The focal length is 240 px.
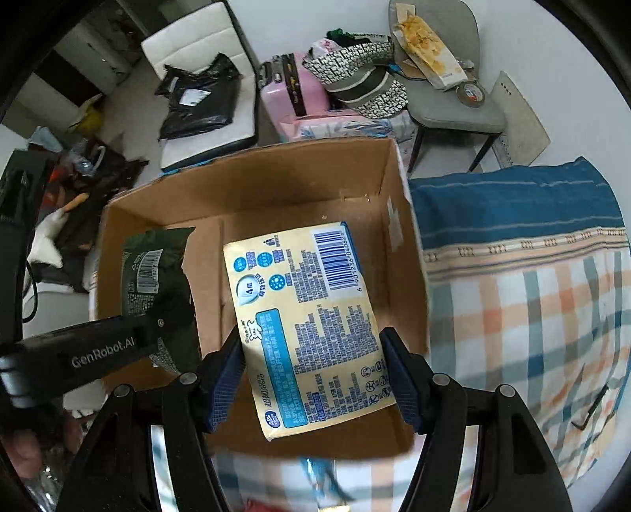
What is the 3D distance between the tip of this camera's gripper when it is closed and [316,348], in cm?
2.8

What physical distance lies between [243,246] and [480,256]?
0.892ft

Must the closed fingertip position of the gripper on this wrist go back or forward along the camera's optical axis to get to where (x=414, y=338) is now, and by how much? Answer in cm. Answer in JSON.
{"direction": "forward", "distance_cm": 4.1}

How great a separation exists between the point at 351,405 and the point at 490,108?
3.490ft

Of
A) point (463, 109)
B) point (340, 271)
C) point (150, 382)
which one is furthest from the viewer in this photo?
point (463, 109)

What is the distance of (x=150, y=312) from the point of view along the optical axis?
13.0cm

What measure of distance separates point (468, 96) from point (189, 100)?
107.7cm

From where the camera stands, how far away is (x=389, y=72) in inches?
26.54

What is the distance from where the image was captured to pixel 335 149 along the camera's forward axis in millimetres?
197

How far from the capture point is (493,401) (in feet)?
0.19

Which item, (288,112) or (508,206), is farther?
(288,112)

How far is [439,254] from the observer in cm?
25.8

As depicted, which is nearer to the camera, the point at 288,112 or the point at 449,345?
the point at 449,345

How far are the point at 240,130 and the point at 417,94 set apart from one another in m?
0.66

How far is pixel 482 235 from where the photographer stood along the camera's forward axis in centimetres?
25.1

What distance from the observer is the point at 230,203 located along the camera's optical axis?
28.1 centimetres

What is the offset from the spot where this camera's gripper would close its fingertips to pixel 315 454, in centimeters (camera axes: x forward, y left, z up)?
(1.8, 0.0, -10.8)

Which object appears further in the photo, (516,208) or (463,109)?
(463,109)

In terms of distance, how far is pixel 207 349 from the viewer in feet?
0.94

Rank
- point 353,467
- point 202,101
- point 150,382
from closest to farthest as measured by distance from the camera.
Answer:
point 353,467
point 150,382
point 202,101

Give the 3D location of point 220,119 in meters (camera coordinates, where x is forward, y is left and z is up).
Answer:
(0.729, 0.340, 0.542)

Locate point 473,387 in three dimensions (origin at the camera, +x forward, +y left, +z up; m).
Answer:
(0.220, -0.194, -0.145)

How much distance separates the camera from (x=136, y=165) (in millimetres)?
1334

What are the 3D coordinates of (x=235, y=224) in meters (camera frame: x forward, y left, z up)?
(0.306, 0.102, 0.056)

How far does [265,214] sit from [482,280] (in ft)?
0.93

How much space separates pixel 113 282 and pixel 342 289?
0.30 metres

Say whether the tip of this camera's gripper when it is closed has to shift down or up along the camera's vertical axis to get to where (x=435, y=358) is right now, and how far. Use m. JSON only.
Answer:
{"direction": "down", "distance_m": 0.067}
